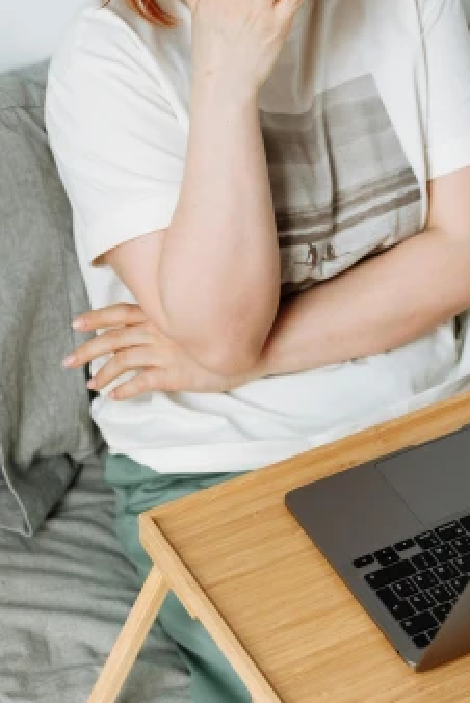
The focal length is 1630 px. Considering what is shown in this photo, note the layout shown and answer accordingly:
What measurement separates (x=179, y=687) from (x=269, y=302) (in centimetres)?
41

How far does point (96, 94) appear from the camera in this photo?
1.53 metres

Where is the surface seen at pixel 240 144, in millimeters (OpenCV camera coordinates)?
(5, -184, 1440)

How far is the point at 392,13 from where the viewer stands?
5.29ft

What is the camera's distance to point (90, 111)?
1.53m

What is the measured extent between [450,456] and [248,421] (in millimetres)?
251

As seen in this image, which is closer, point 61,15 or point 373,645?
point 373,645

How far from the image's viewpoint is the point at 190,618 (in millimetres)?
1603

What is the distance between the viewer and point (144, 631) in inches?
58.9

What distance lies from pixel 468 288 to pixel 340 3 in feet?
1.02

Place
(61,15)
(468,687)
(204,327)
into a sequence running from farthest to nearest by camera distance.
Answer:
(61,15) > (204,327) > (468,687)

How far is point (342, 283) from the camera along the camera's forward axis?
1.60 m

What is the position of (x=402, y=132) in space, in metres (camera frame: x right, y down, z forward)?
(0.17, -0.22, 1.62)

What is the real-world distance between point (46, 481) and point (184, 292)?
43 cm

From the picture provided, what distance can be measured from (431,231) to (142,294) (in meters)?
0.30

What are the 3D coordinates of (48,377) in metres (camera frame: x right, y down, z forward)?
(-0.20, 0.03, 1.76)

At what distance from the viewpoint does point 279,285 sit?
61.1 inches

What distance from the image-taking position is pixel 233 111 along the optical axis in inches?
56.5

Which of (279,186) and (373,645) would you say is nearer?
(373,645)

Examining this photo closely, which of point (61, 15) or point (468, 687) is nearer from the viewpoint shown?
point (468, 687)

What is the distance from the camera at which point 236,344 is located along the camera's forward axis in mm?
1518

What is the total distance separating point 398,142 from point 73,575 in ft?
1.88

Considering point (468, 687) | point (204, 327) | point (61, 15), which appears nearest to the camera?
point (468, 687)
